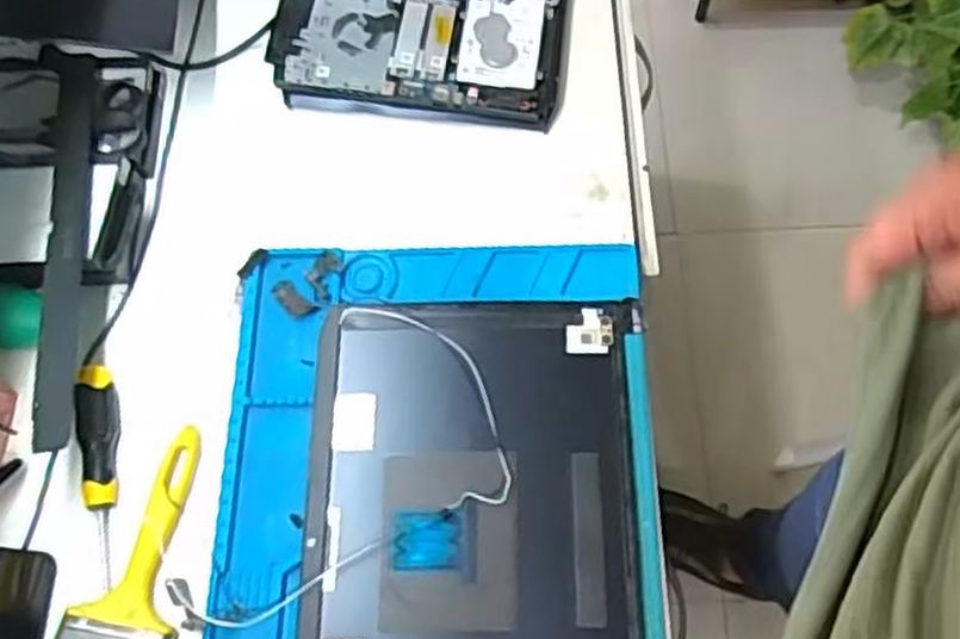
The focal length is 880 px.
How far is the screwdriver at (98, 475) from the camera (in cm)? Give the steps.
Edge pixels: (105, 364), (105, 589)
Real size parallel to the image plane ~ 16.2 cm
Size in the image = 589 - 364 = 225 px
Depth = focal length * real size / size in the image = 880 * 16.2 / 225 = 63.4 cm
